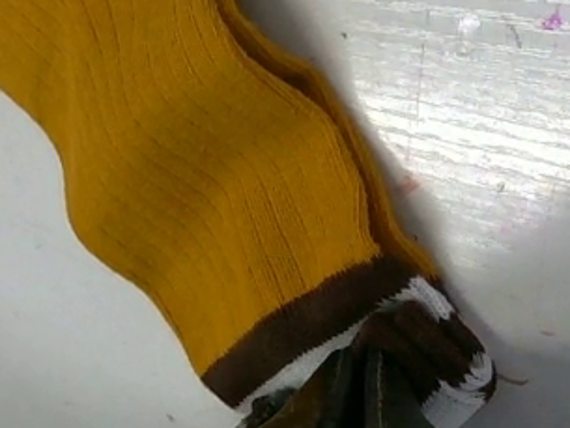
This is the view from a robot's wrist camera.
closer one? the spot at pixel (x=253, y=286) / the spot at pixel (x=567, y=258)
When the spot at pixel (x=253, y=286) and the spot at pixel (x=567, y=258) are compared by distance to the camera, the closer is the spot at pixel (x=567, y=258).
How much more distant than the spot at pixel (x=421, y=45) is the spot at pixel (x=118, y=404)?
The difference in camera distance, the spot at pixel (x=118, y=404) minus the spot at pixel (x=421, y=45), is 106mm.
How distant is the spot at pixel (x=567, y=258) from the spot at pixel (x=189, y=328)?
distance from the spot at pixel (x=189, y=328) to the spot at pixel (x=567, y=258) is roughly 99mm
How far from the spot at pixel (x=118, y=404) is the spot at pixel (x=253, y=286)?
The spot at pixel (x=118, y=404) lies at a distance from the spot at pixel (x=253, y=286) of about 94mm.
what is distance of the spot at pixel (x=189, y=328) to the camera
From the viewpoint of this photo, the spot at pixel (x=189, y=328) is 187mm away.
